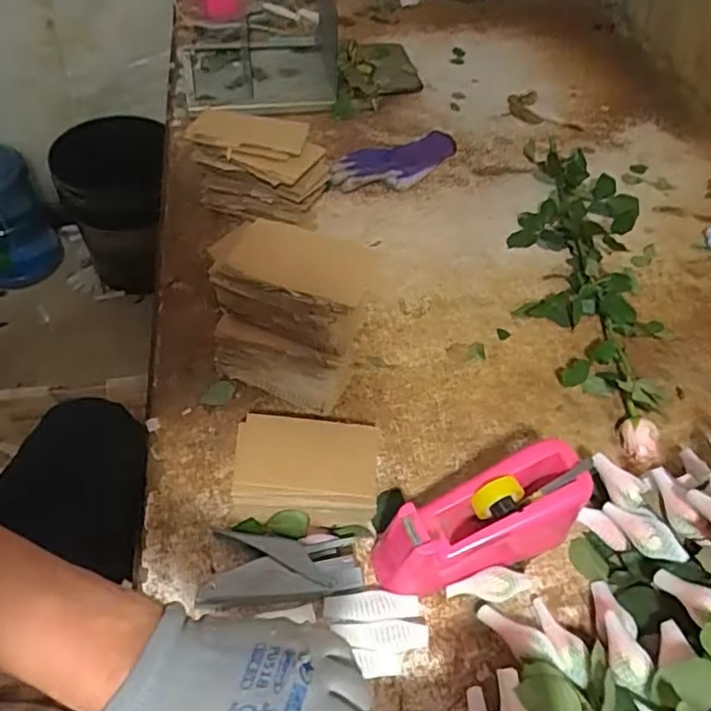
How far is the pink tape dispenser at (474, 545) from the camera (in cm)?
57.1
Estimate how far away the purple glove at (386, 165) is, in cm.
96.0
